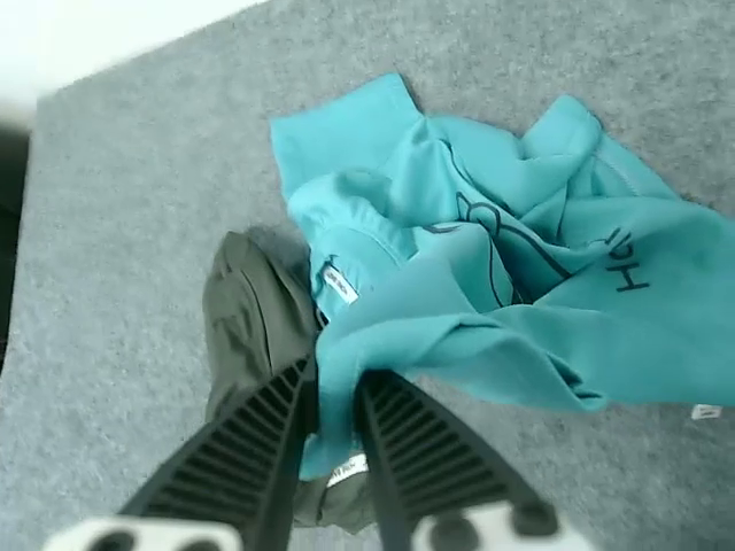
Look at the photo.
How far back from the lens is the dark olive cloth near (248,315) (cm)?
34.4 centimeters.
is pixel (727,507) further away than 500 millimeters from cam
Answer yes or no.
No.
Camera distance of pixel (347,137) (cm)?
40.0 centimeters.
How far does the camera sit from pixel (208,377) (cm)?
39.1 centimeters.
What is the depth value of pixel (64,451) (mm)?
423 millimeters.
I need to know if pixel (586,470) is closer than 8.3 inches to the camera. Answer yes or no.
No.
